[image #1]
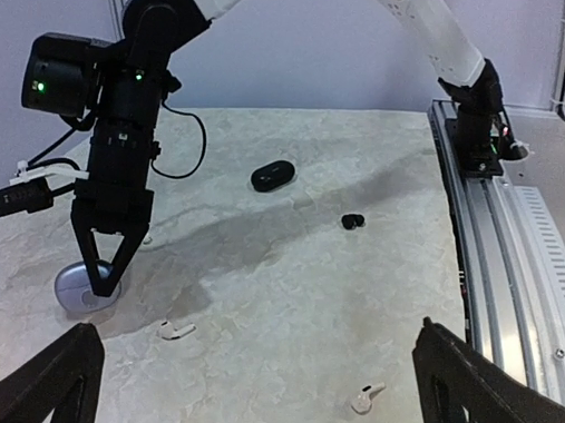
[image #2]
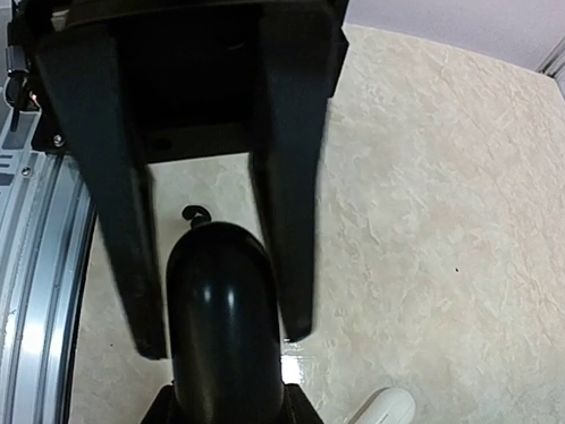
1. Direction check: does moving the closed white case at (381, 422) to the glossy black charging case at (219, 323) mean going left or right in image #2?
Left
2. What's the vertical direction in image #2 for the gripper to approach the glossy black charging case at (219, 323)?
Up
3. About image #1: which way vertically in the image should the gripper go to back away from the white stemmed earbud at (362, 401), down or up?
Up
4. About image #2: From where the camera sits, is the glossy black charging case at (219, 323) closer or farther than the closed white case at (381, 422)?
Closer
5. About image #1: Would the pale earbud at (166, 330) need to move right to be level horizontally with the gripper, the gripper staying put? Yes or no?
Yes
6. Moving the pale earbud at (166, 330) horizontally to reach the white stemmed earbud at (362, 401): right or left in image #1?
Right
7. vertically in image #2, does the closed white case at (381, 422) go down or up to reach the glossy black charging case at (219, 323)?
Up
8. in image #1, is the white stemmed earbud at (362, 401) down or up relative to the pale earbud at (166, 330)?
Down
